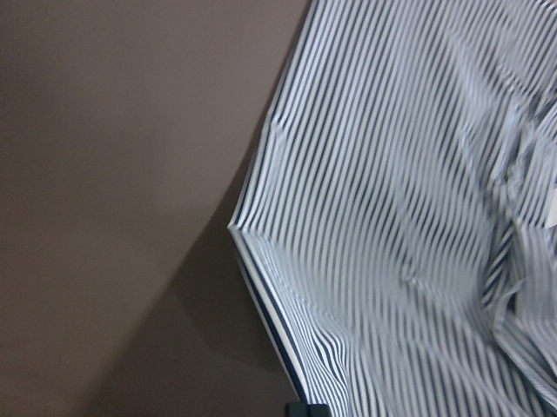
range to point x=11, y=276: 249 millimeters
spatial distance point x=404, y=122 to point x=300, y=128: 93 millimeters
depth at point x=2, y=215: 248 millimeters
point x=404, y=122 depth from viewpoint: 337 millimeters
distance from camera to point x=400, y=69: 338 millimeters
